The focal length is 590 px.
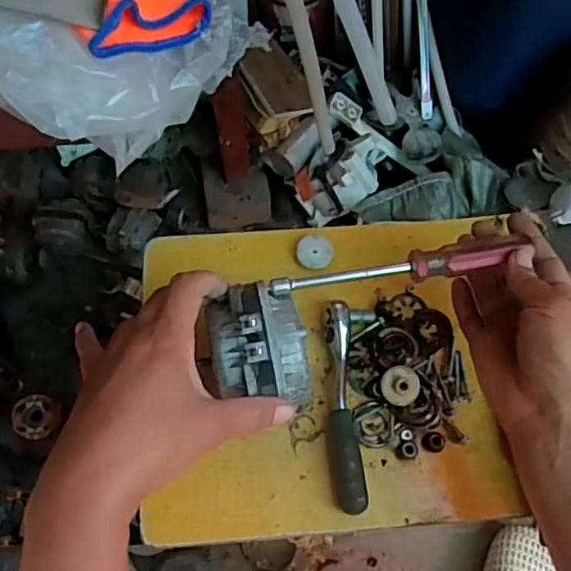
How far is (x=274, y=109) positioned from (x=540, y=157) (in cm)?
40.7

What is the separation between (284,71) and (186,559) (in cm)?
70.2

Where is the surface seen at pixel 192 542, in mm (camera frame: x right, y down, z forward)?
(-64, 176, 403)

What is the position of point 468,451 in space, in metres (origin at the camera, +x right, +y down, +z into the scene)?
(0.133, 0.121, 0.430)

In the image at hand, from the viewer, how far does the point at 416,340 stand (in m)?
0.452

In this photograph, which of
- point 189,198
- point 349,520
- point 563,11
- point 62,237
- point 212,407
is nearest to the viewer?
point 212,407

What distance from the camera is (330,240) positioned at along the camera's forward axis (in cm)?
47.7

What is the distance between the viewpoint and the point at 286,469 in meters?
0.423

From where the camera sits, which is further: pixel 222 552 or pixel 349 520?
pixel 222 552

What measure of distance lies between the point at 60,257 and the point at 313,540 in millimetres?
590

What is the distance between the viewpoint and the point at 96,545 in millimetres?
268

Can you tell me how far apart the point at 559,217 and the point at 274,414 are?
2.195ft

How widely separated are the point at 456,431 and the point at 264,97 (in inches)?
22.87

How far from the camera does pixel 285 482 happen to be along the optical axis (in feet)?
1.375

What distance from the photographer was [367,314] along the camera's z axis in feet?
1.504

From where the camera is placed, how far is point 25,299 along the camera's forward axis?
0.915 metres

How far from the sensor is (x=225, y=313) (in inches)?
14.89

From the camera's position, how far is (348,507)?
1.305ft

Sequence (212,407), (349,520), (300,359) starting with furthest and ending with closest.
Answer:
(349,520), (300,359), (212,407)

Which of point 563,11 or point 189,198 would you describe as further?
point 189,198

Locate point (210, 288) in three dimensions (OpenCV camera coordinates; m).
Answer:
(-0.047, 0.002, 0.373)

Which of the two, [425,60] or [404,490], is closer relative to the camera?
[404,490]

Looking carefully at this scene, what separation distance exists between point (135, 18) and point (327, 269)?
253mm
